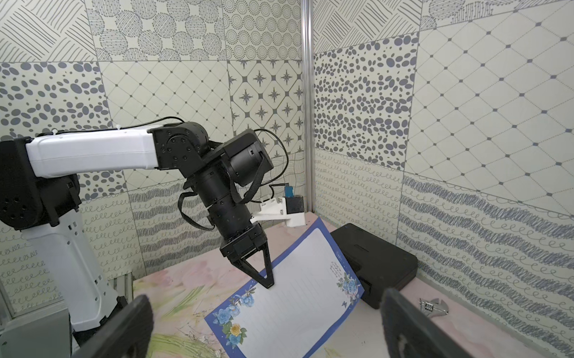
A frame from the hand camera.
Q: Give the depth of the point at 109,41 relative to the camera. Give it in cm.
A: In camera coordinates, the point at 109,41 has a depth of 55.9 centimetres.
Q: Estimate the real-world distance between the point at 118,110 and the point at 409,232. Give it in cm.
A: A string stretched from the point at 118,110 to the point at 409,232 would measure 88.1 centimetres.
Q: How far into the scene is the point at 409,232, counting from the camera? Give it in cm.
A: The point at 409,232 sits 74.6 centimetres from the camera.
Q: Can you tell how far the point at 118,110 is from the camera? Give it in cm.
A: The range from the camera to the point at 118,110 is 60.6 centimetres.
Q: Depth reading at the point at 417,231? Give it in cm.
A: The point at 417,231 has a depth from the camera of 72.5 centimetres.
Q: Which object, the point at 183,48 or the point at 44,139, has more distance to the camera?
A: Depth comparison of the point at 183,48 and the point at 44,139: the farther is the point at 183,48.
Q: What distance is there between the point at 417,231 and the point at 183,48? Give it in cm.
A: The vector from the point at 417,231 to the point at 183,48 has a length of 82.9 centimetres.
Q: From this vantage point, how far off is the point at 523,353? Give it in cm.
A: The estimated depth of the point at 523,353 from the camera is 53.6 centimetres.
